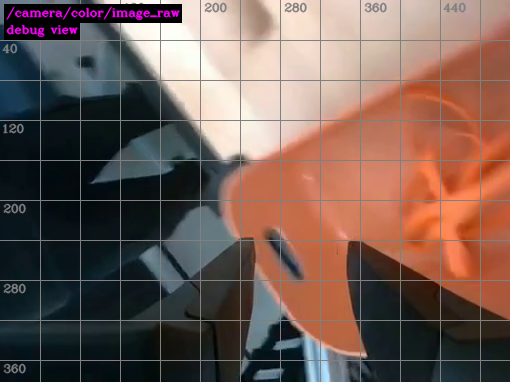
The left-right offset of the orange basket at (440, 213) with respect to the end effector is 2.5in to the right.
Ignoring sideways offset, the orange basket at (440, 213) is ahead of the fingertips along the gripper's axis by 1.6in.
